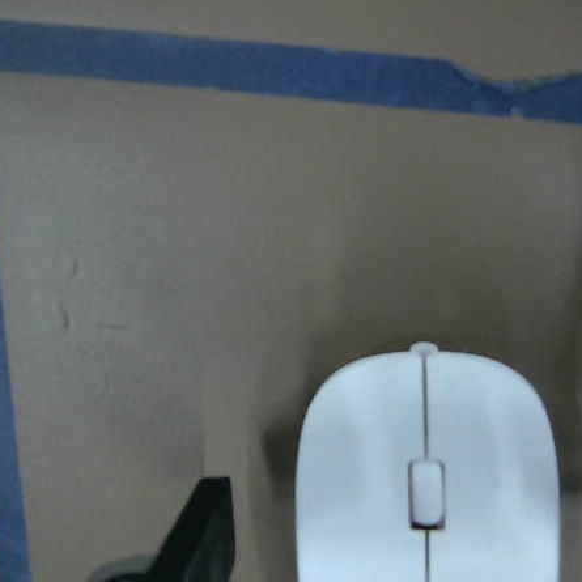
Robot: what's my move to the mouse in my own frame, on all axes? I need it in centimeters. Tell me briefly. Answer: 0.0cm right, 2.1cm up and 3.2cm back.
